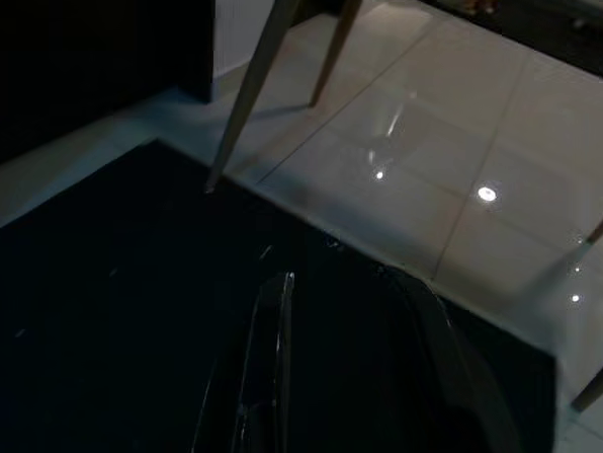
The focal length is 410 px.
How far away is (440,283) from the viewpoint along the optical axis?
3.711ft

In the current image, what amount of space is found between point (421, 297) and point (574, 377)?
3.958ft

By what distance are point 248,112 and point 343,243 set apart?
0.429 meters

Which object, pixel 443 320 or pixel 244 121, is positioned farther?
pixel 244 121

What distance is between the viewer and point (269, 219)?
113.4 cm

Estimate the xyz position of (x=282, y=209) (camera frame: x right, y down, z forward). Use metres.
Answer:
(-0.053, -0.049, 1.174)

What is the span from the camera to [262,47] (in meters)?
0.885

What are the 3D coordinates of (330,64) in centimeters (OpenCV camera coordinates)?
(9.5, -53.8, 136.6)

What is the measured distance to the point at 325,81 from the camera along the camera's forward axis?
1.434 m

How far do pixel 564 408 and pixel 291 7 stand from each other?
1091 millimetres

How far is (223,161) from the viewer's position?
1.092m

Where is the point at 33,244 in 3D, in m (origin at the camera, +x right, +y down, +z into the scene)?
(-0.613, 0.042, 0.953)

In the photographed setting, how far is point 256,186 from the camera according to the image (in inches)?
47.82

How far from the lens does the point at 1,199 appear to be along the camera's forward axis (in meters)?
1.010

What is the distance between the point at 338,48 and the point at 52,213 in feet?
3.091

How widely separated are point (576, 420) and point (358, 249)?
0.649m

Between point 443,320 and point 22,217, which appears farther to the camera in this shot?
point 22,217

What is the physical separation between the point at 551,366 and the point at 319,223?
27.49 inches

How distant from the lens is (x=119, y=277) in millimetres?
942

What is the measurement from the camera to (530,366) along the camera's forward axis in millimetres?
1011
